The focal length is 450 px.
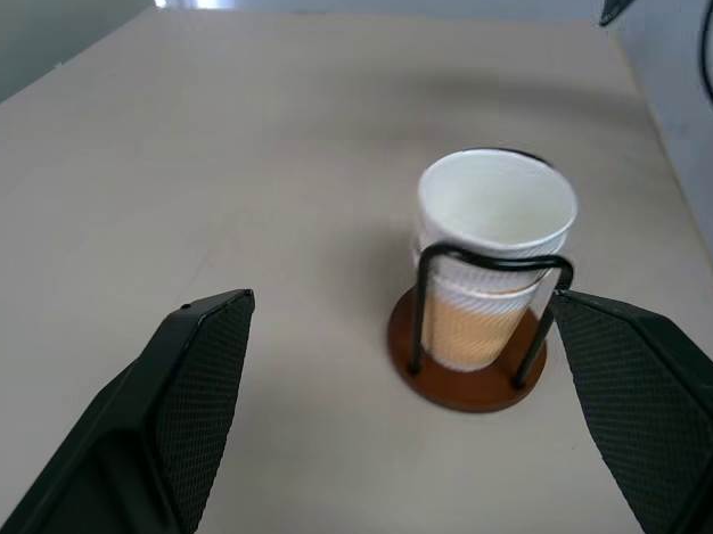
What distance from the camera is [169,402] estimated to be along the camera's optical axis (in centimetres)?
6.3

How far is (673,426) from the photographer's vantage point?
66 mm

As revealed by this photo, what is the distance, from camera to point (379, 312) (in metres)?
0.313

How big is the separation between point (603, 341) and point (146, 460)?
80mm

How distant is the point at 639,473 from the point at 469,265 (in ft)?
0.402

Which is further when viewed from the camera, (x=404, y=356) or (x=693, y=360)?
(x=404, y=356)

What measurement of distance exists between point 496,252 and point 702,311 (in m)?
0.216

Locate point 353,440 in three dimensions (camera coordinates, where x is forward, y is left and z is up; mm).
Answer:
(254, 2, -99)

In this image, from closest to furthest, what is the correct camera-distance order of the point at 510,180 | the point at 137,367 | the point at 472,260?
the point at 137,367 → the point at 472,260 → the point at 510,180

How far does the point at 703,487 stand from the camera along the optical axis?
0.198ft

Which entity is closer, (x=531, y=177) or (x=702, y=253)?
(x=531, y=177)

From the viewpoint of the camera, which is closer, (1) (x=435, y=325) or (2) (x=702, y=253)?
(1) (x=435, y=325)

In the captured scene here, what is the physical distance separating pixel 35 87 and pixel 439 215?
2.105ft

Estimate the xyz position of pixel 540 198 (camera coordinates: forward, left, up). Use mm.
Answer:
(226, -92, 34)

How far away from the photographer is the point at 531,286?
20.5 cm

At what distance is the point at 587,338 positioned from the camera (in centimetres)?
9.0

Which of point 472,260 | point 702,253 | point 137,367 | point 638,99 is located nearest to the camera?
point 137,367

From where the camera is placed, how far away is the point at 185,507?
0.222ft

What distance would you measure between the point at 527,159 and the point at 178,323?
205mm

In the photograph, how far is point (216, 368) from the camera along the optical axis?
0.264 ft

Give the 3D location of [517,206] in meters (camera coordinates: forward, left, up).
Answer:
(0.236, -0.085, 0.032)

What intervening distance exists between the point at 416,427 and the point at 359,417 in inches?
1.32

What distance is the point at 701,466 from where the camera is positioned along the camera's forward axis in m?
0.061
